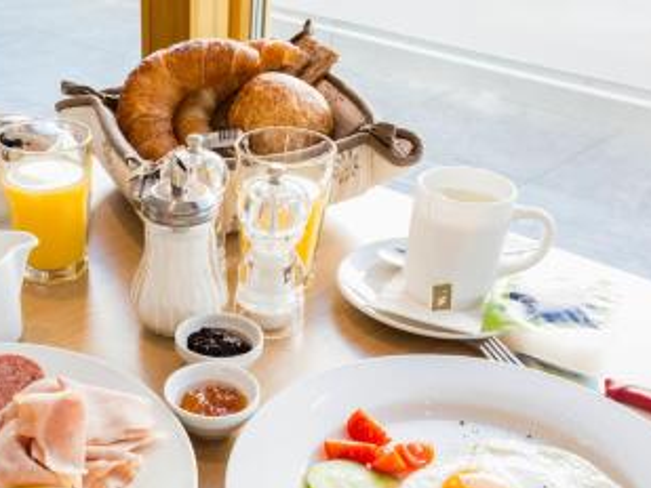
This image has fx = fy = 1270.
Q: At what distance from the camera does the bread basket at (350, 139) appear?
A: Approx. 98.2 cm.
